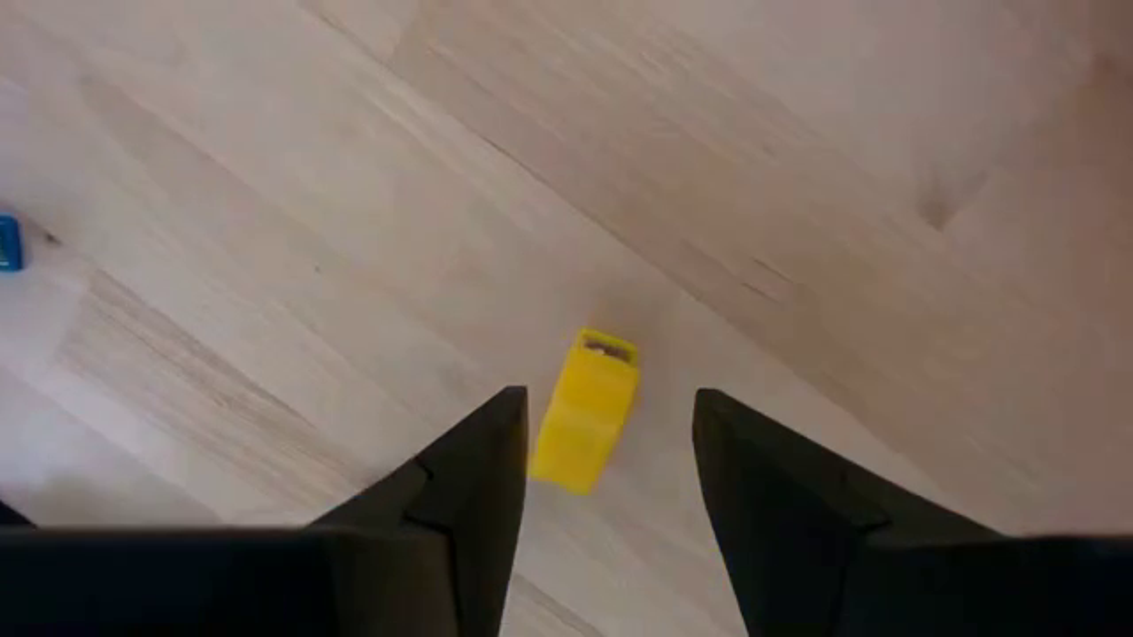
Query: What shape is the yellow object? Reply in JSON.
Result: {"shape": "rectangular block"}
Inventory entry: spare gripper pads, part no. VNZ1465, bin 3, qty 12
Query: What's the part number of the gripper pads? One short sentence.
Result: The part number is VNZ1465.
Query: How much jaw opening does the item at pixel (585, 411) require? Use a full sentence.
Result: Width-wise, the item at pixel (585, 411) comes in at 0.017 metres.
Query: Compute the real length of the item at pixel (585, 411). Use a full sentence.
Result: In real life, the item at pixel (585, 411) is about 0.038 metres long.
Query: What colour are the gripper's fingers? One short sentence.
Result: The gripper's fingers are black.
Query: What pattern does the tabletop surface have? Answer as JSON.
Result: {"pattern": "wood grain"}
